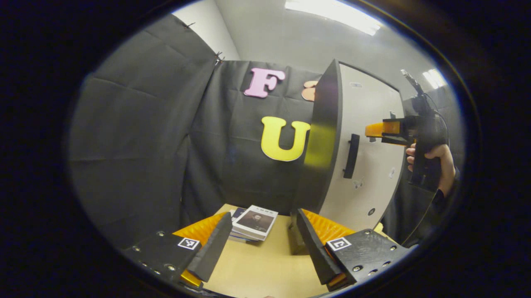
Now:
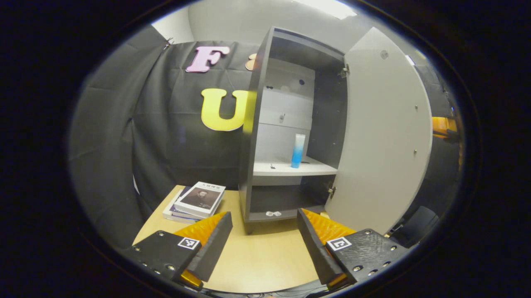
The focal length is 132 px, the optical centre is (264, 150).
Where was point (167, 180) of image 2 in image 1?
[217, 198]
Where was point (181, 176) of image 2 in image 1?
[232, 196]
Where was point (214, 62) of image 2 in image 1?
[271, 87]
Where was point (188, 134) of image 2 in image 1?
[247, 159]
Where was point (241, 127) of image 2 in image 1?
[301, 159]
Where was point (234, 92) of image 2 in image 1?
[293, 123]
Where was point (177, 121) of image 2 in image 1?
[237, 144]
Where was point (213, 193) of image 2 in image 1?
[268, 218]
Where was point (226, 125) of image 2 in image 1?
[284, 155]
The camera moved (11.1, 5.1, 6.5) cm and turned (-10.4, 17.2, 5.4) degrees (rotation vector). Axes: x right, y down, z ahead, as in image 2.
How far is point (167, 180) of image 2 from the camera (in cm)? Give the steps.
Match in image 1: (217, 198)
Lens distortion: too large to triangulate
Depth by eye ~ 72.8 cm
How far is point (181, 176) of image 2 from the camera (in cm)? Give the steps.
Match in image 1: (232, 196)
Lens distortion: too large to triangulate
Depth by eye ~ 76.2 cm
